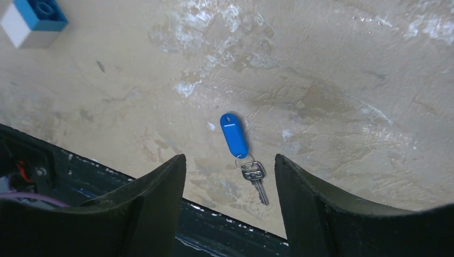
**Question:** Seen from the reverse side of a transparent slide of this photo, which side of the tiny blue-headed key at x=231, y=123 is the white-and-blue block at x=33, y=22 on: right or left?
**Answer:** Right.

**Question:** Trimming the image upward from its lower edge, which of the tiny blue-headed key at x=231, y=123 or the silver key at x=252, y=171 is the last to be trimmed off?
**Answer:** The tiny blue-headed key.

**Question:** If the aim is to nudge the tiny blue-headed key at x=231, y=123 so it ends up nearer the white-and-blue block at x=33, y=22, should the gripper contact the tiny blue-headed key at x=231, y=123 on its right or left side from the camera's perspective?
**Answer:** Right.

